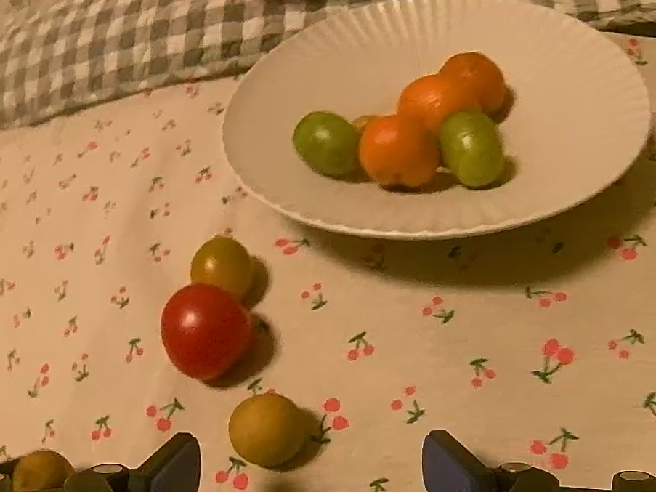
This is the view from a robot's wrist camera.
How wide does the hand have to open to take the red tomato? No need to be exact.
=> Approx. 4 centimetres
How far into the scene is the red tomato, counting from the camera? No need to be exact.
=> Approx. 21 centimetres
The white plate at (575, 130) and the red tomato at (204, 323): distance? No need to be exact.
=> Approx. 19 centimetres
